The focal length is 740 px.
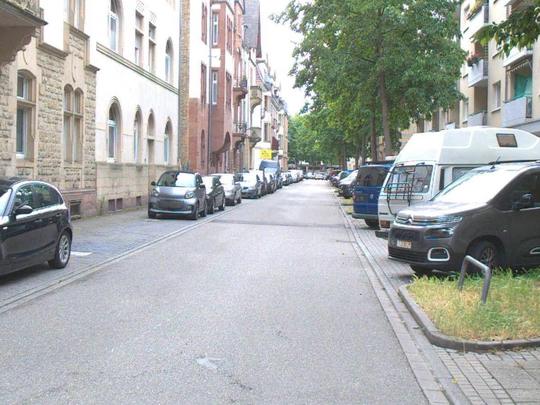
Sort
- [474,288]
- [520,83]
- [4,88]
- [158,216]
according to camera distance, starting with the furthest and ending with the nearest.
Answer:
[520,83] → [158,216] → [4,88] → [474,288]

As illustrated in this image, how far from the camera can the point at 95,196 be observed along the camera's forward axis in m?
23.3

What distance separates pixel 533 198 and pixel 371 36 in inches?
903

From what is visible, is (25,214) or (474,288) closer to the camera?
(474,288)

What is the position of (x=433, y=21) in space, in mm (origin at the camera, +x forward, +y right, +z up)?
(30269, 6740, 7116)

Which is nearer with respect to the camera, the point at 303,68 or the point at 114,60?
the point at 114,60

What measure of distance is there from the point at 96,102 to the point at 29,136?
5173mm

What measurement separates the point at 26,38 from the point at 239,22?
150ft

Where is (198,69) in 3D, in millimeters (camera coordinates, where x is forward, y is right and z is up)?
(42802, -4200, 7459)

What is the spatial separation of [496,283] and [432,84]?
22179mm

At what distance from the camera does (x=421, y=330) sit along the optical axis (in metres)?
7.85

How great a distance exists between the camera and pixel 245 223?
79.2ft

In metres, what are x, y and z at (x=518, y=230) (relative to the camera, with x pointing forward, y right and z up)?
(11.38, 3.80, -0.41)

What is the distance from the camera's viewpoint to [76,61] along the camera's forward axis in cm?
2133

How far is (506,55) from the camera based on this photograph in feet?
35.0

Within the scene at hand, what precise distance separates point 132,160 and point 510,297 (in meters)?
21.6

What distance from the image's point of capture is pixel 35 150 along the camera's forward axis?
18.6 metres

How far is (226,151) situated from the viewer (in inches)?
1992

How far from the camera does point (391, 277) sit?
39.8 ft

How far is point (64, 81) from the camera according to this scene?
2057 cm

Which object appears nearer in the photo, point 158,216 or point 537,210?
point 537,210

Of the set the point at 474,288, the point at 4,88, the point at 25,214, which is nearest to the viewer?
the point at 474,288

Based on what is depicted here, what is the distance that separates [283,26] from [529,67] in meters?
10.8
